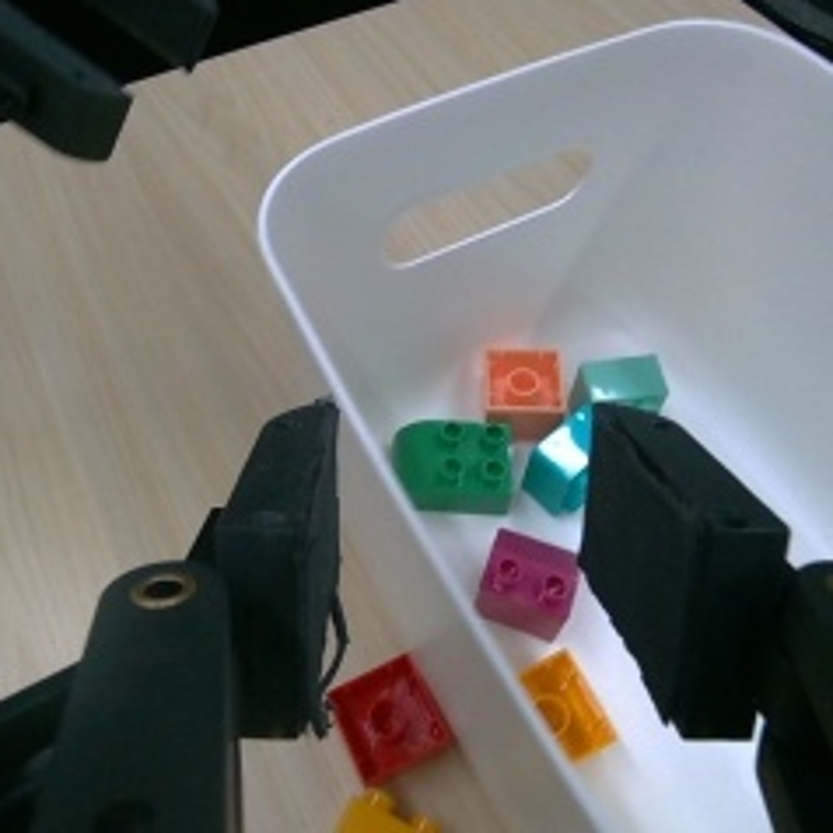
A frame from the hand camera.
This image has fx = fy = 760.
Depth estimate for the magenta brick @ column 533, row 579, please. Report lengths in cm. No need to be exact. Reply in plain English.
It's 26 cm away.
width check, the magenta brick @ column 533, row 579 vs 7.8 cm: is it wider
Reply YES or NO.
NO
Please compute the straight-line distance between the green brick @ column 456, row 463 and the magenta brick @ column 533, row 579. Report lengths in cm. No need to be exact. Reply in plain English.
Around 5 cm, point to point.
